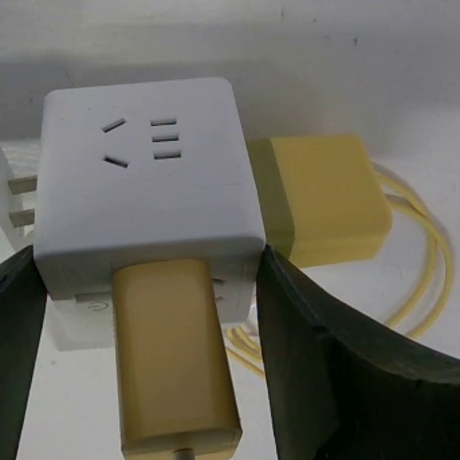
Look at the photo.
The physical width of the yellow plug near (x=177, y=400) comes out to 1 inch.
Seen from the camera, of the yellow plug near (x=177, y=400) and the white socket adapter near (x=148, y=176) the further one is the white socket adapter.
